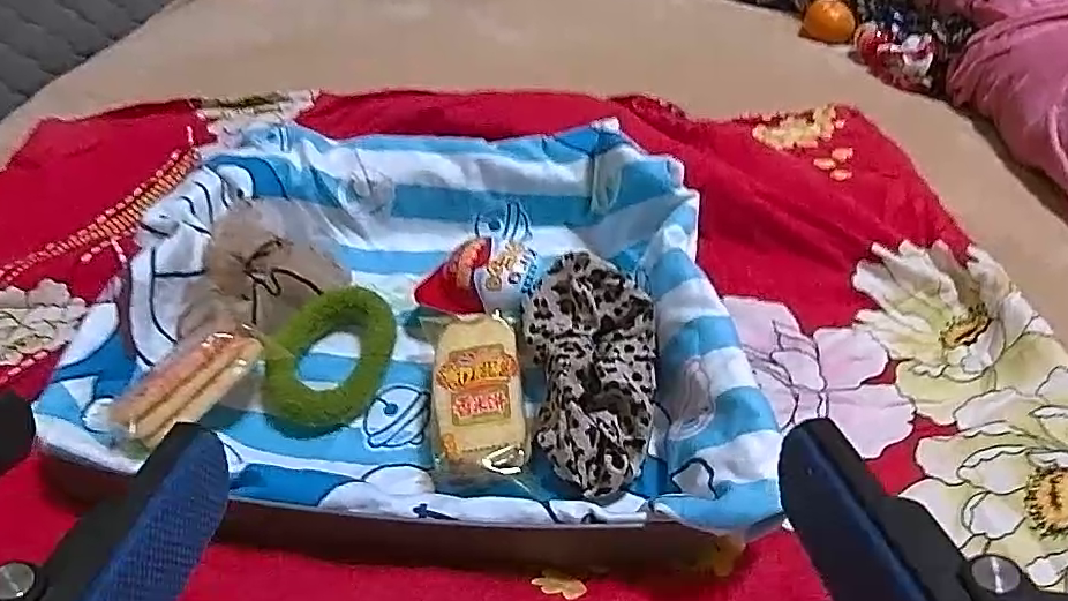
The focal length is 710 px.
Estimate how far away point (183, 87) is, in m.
0.688
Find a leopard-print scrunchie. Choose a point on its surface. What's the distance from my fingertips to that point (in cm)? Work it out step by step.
Where the fingertips would meet: pixel (514, 423), depth ≈ 12.9 cm
Leopard-print scrunchie: pixel (587, 324), depth ≈ 33.3 cm
Forward = object depth − fingertip depth = 33.3 − 12.9 = 20.4 cm
Right of the fingertips ≈ 3.6 cm
Down from the fingertips ≈ 0.9 cm
Total distance = √(forward² + right² + down²) = √(20.4² + 3.6² + 0.9²) = 20.7 cm
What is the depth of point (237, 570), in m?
0.260
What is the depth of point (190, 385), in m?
0.300
